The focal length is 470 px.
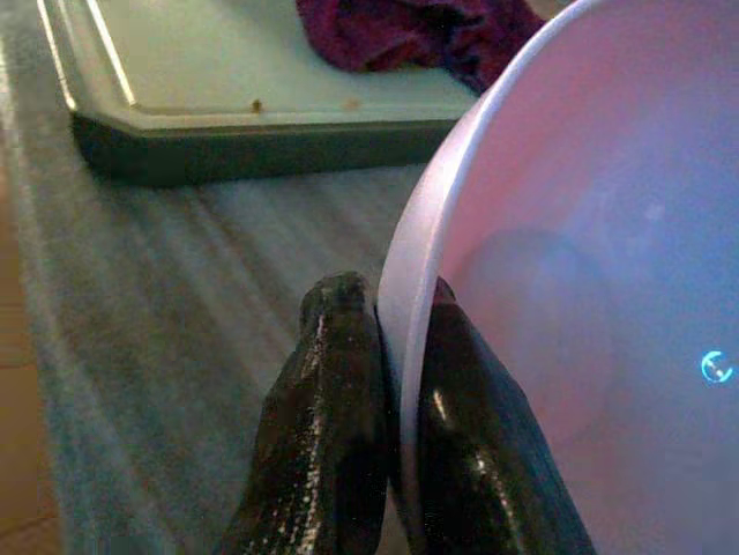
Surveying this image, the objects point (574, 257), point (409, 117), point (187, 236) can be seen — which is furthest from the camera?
point (409, 117)

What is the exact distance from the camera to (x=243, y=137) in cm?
20.0

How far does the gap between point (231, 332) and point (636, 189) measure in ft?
0.442

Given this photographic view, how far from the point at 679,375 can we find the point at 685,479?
0.031 meters

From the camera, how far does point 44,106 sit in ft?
0.722

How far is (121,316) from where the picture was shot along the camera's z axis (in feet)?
0.508

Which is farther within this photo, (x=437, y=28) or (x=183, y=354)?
(x=437, y=28)

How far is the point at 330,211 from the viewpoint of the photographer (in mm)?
215

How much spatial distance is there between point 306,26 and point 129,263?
0.559ft

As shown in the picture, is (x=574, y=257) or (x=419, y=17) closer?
(x=574, y=257)

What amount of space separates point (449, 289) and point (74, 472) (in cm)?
11.2

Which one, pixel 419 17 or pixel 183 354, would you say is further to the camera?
pixel 419 17

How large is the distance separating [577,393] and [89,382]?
0.148 metres

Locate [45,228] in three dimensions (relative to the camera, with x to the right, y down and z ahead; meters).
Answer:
(-0.119, -0.015, 0.173)

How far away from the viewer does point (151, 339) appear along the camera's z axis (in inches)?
5.97

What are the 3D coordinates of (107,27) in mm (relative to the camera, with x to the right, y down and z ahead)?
(-128, -119, 230)

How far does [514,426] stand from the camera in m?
0.059

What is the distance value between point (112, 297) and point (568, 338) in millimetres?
149

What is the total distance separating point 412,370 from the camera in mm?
64

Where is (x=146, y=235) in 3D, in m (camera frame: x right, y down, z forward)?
(-0.086, -0.014, 0.180)

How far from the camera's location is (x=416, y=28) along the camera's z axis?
264 mm

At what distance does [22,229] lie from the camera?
0.169 meters

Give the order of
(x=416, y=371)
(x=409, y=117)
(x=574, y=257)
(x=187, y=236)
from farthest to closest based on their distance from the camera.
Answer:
1. (x=409, y=117)
2. (x=187, y=236)
3. (x=574, y=257)
4. (x=416, y=371)
